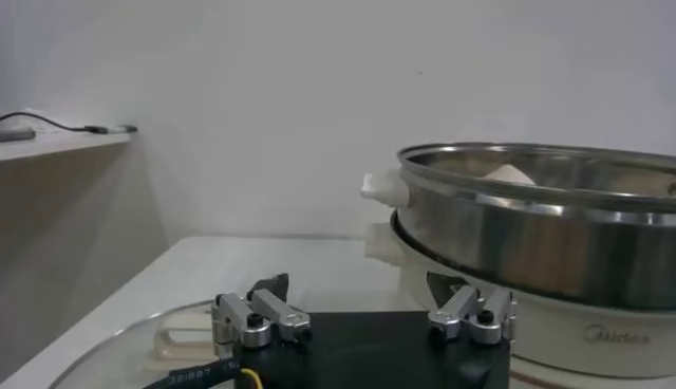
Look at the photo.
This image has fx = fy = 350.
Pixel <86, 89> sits 0.688 m from the camera.
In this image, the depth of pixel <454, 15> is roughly 0.614 m.
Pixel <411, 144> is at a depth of 0.678 m.
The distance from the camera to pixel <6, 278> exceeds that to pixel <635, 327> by 0.586 m.
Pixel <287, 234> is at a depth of 0.739 m.
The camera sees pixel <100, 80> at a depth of 0.682 m.
